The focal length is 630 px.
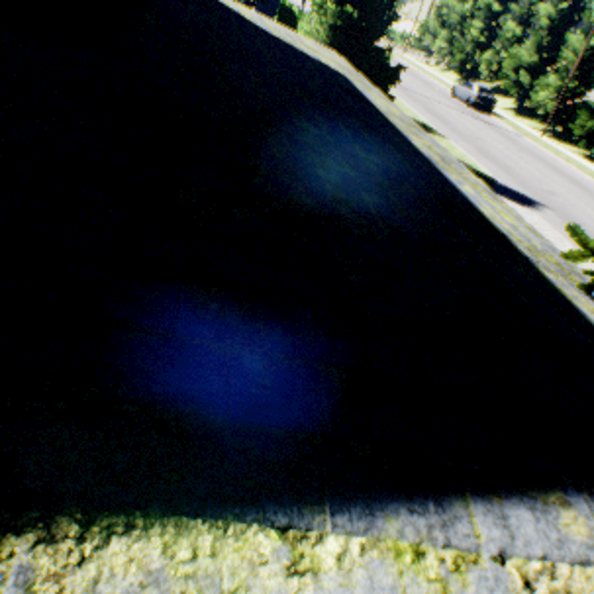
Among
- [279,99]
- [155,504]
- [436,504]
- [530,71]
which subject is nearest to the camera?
[155,504]

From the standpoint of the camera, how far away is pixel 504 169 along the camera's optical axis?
1080 inches

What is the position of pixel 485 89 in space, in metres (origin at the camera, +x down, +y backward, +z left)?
(-15.12, -44.15, -13.50)

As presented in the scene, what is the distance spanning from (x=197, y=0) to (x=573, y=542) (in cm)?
1000

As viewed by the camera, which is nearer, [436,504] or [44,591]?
[44,591]

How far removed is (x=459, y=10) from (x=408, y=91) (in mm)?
24695

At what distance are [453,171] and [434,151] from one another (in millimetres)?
954

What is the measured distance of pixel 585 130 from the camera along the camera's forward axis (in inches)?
1520

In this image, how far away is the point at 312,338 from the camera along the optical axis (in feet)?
9.00

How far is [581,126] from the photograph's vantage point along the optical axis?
40180mm

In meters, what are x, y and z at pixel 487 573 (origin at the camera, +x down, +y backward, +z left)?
(0.91, -2.17, -0.63)

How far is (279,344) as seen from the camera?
264cm

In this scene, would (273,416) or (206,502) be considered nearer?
(206,502)

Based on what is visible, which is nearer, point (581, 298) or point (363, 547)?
point (363, 547)

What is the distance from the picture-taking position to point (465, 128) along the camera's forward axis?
34.7 meters

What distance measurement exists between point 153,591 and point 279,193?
2297mm

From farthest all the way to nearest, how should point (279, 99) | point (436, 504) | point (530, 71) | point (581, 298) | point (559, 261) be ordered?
point (530, 71)
point (559, 261)
point (279, 99)
point (581, 298)
point (436, 504)

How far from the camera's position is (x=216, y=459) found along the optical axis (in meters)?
2.13

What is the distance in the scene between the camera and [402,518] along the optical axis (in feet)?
7.27

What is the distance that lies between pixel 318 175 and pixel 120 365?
235cm

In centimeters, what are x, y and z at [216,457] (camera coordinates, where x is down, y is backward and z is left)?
(53, -214, 27)

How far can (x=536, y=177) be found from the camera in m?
28.1

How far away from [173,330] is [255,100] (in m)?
3.34
